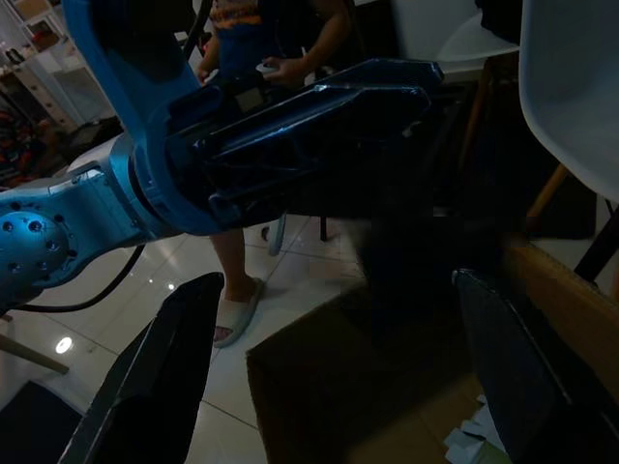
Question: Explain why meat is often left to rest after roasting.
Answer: Resting lets the juices settle back through the meat, so less runs out when it is cut.

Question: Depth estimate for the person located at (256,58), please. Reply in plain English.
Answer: The camera is 100.4 cm from the person located at (256,58).

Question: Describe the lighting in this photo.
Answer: Dim and shadowy

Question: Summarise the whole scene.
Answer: A blue robot arm with a dark gripper reaches across a room with a shiny tiled floor, above an open cardboard box. Behind it stands someone in slippers and an orange and blue top, and there are white chairs with wooden legs on the right. Dark gripper fingers show at the bottom of the view.

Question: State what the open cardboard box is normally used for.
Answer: It is normally used for storing, packing or carrying things.

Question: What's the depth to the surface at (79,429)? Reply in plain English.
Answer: The surface at (79,429) sits about 6.4 cm away.

